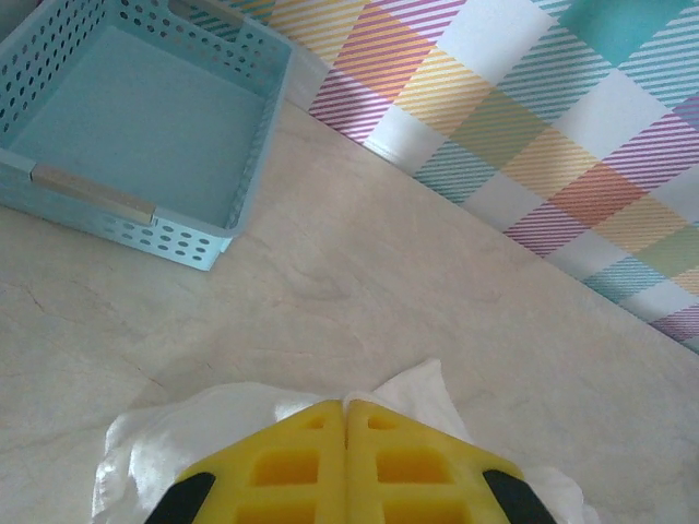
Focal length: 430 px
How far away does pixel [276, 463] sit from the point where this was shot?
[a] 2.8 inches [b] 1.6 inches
[a] 2.8 inches
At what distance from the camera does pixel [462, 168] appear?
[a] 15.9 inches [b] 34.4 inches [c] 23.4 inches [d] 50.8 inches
[c] 23.4 inches
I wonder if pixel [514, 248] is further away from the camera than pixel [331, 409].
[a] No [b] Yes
[b] Yes
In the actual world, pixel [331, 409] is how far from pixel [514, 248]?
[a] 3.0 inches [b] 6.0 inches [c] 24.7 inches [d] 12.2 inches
[c] 24.7 inches
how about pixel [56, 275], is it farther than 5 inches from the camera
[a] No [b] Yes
[b] Yes
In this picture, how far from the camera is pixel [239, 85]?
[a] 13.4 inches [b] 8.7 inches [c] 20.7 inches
[c] 20.7 inches
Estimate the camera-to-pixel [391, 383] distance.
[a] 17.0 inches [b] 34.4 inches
[a] 17.0 inches
